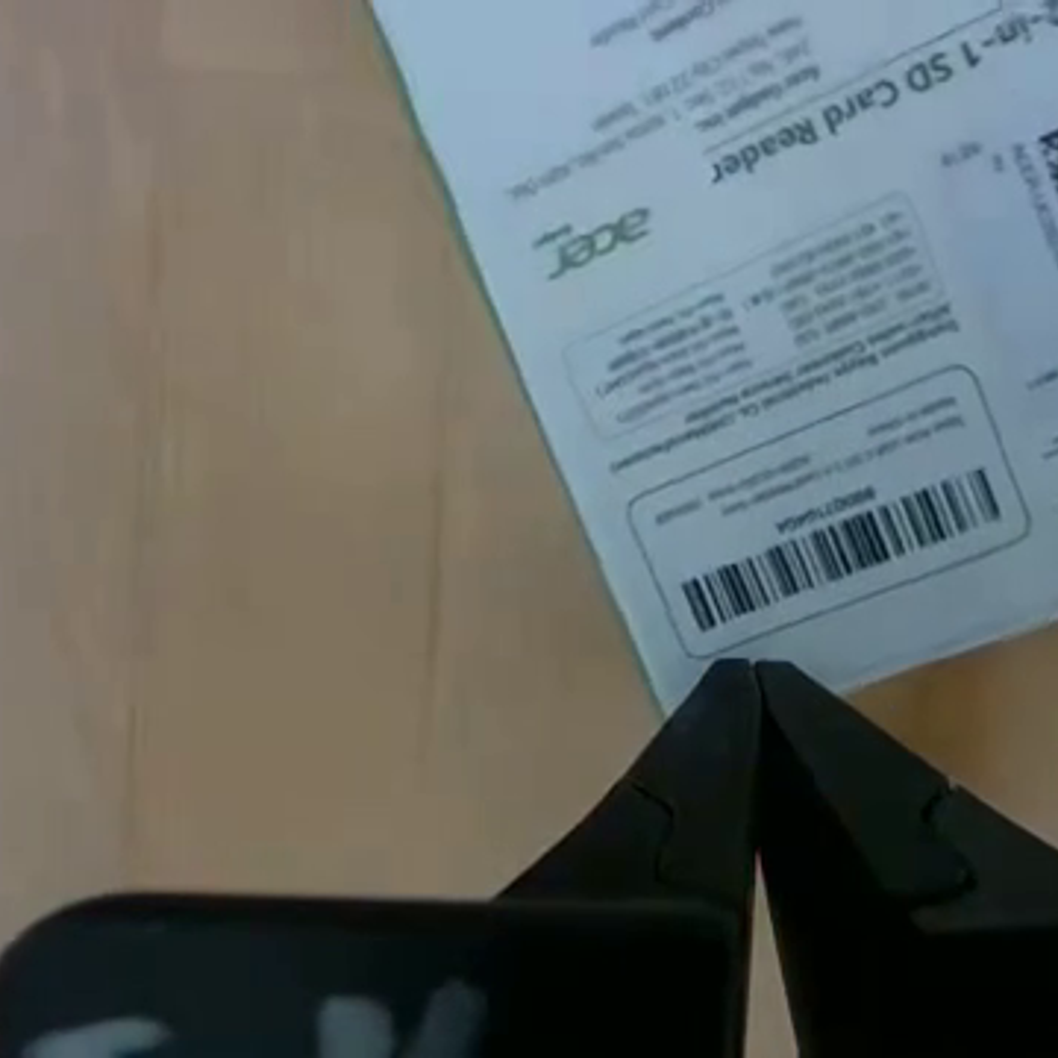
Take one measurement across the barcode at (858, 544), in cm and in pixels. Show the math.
True span ≈ 3.4 cm
Edges: (687, 608), (993, 494)
Apparent span = sqrt((993 - 687)^2 + (608 - 494)^2) = 327 px
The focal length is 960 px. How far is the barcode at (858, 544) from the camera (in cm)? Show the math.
Depth = focal length * true span / apparent span = 960 * 3.4 / 327 = 10.0 cm
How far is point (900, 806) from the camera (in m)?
0.07
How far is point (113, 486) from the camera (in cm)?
13.5
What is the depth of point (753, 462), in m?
0.10
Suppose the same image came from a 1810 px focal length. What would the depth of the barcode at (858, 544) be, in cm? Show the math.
Depth = focal length * true span / apparent span = 1810 * 3.4 / 327 = 18.8 cm
